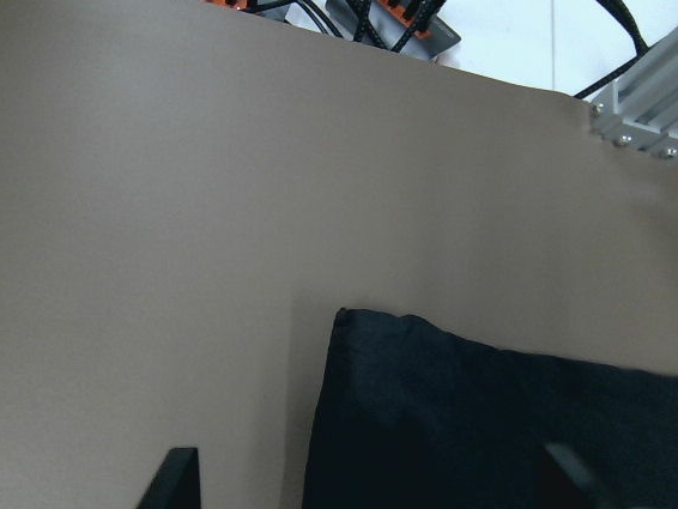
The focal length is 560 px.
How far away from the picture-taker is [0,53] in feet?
0.882

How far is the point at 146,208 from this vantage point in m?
0.261

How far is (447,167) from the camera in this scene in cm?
31.2

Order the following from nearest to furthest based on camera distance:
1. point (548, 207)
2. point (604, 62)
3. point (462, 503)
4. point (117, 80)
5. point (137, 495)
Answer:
point (137, 495)
point (462, 503)
point (117, 80)
point (548, 207)
point (604, 62)

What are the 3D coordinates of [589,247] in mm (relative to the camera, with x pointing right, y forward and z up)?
(140, 316, 4)

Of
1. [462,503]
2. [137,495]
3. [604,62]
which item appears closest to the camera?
[137,495]

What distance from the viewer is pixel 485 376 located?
0.877 ft

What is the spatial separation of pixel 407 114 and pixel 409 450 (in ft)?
0.593

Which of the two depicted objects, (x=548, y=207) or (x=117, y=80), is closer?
(x=117, y=80)

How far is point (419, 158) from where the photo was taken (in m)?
0.309

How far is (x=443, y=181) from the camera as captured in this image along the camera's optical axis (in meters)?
0.308

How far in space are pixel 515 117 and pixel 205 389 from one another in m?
0.235

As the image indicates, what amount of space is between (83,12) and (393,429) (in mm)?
260

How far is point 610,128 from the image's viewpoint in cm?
33.3

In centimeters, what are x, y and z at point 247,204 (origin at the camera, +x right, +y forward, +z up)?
(-4.5, 27.5, 2.5)

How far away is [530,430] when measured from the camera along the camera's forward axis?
0.263 metres

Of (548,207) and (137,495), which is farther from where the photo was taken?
(548,207)

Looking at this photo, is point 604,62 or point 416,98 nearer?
point 416,98

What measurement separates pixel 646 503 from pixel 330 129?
0.240 m

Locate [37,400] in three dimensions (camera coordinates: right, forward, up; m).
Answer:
(-0.120, 0.218, -0.058)

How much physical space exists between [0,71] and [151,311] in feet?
0.469

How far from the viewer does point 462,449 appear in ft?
0.820

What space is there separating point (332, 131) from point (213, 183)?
72 millimetres
